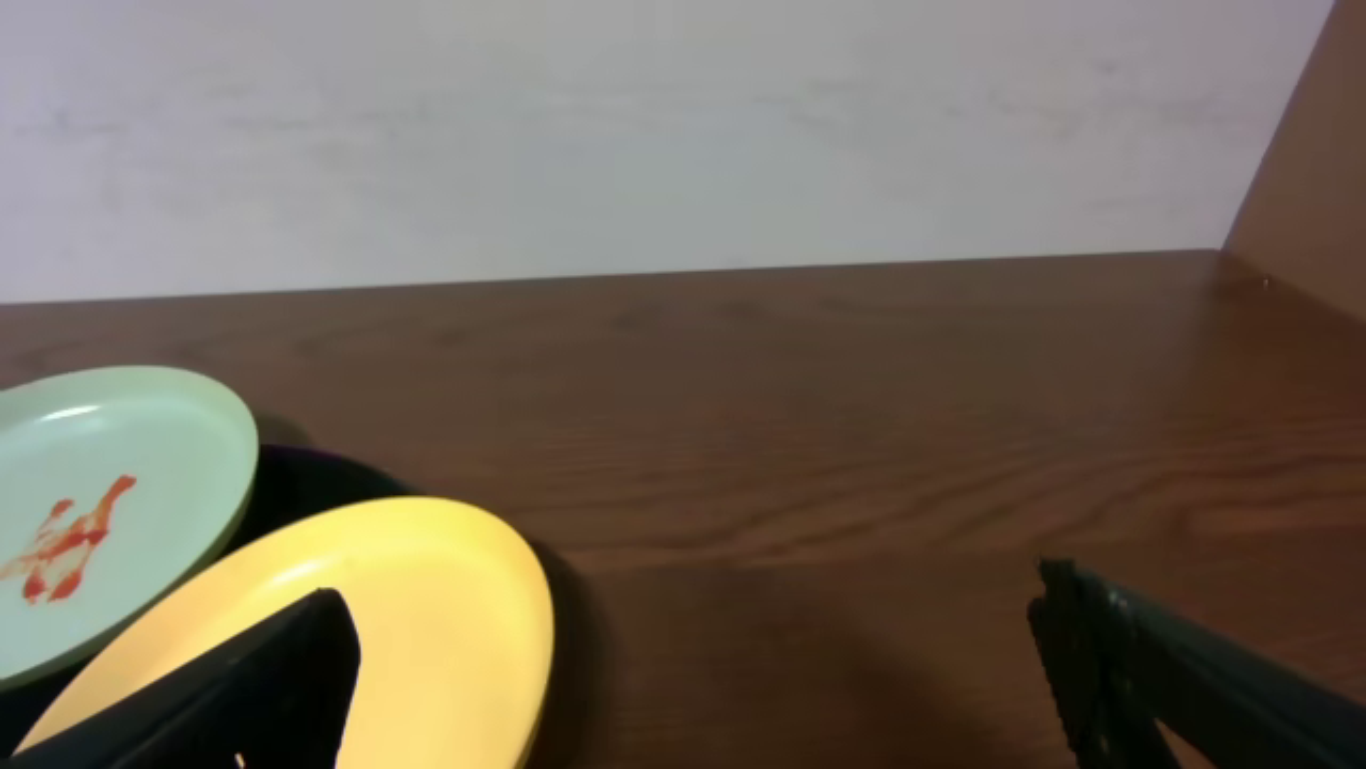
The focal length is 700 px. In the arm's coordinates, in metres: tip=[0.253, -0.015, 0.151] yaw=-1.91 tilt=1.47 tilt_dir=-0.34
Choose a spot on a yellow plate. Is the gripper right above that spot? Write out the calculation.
Yellow plate: at (434, 573)
Spot straight below the gripper: below the image
Gap right in the image ~ -0.105 m
Gap up in the image ~ 0.143 m
Image right, in the arm's axes = (cos(yaw), sin(yaw)) = (cos(-1.91), sin(-1.91)) = (-0.333, -0.943)
Image up, in the arm's axes = (-sin(yaw), cos(yaw)) = (0.943, -0.333)
Move = gap right * image right + gap up * image up = -0.105 * (-0.333, -0.943) + 0.143 * (0.943, -0.333) = (0.170, 0.051) m
New position = tip + move = (0.253, -0.015) + (0.170, 0.051) = (0.423, 0.036) m
Distance to move = sqrt(0.170**2 + 0.051**2) = 0.177 m
Lined up (within 0.02 m)? 0.177 >= 0.02, so no
